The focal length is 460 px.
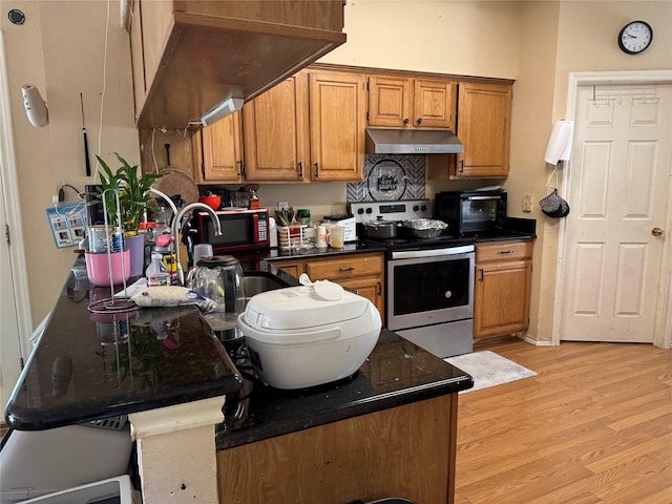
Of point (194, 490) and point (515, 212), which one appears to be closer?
point (194, 490)

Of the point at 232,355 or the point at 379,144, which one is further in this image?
the point at 379,144

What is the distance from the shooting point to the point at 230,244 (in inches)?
120

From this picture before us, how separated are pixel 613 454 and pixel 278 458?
7.17 feet

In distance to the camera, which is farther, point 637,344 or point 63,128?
point 637,344

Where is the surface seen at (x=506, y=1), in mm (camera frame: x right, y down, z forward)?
(1434, -2104, 3840)

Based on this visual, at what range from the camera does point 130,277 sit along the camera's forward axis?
157 cm

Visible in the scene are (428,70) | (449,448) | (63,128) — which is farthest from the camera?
(428,70)

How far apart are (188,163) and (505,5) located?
2957 millimetres

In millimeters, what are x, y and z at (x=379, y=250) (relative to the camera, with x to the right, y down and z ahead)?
(314, -11, 3289)

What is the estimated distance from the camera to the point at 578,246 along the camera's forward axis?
12.5 ft

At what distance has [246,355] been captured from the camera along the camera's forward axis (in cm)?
124

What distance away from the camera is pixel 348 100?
3379 mm

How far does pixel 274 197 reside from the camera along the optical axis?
3568 millimetres

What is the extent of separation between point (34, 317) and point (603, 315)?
431 cm

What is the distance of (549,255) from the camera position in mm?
3787

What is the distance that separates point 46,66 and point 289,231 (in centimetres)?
168

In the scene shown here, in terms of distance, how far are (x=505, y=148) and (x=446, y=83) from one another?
81 cm

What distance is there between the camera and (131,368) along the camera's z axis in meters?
0.80

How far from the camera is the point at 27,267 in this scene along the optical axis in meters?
2.91

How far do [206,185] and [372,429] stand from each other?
259 centimetres

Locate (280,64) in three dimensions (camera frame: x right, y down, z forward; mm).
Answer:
(-147, -499, 1218)

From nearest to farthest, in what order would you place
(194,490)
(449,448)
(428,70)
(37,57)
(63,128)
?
(194,490) < (449,448) < (63,128) < (37,57) < (428,70)
